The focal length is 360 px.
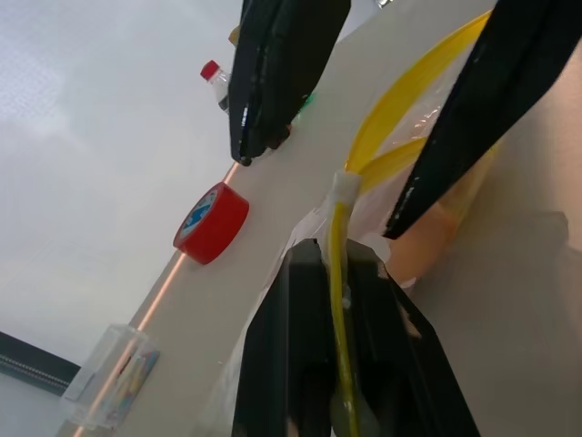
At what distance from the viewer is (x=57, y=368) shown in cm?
68.3

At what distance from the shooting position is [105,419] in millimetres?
350

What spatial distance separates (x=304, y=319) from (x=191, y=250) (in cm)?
41.5

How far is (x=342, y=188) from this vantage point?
0.083 m

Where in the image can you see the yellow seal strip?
(389, 164)

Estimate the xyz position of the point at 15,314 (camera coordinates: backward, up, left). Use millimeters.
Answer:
(-672, -178, 522)

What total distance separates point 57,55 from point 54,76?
0.042m

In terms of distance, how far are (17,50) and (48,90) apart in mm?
77

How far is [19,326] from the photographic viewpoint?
2.219 feet

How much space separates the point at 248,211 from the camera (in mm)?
475

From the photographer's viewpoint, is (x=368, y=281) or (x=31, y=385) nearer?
(x=368, y=281)

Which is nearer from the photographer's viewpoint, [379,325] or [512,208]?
[379,325]

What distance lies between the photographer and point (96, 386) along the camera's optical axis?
0.379 metres

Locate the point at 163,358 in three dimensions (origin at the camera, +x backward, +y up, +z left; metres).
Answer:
(-0.382, -0.148, 0.136)

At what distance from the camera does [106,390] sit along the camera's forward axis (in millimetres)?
366

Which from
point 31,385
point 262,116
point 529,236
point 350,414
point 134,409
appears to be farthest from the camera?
point 31,385

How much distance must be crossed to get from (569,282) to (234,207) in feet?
1.249

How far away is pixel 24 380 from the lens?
65.9 cm
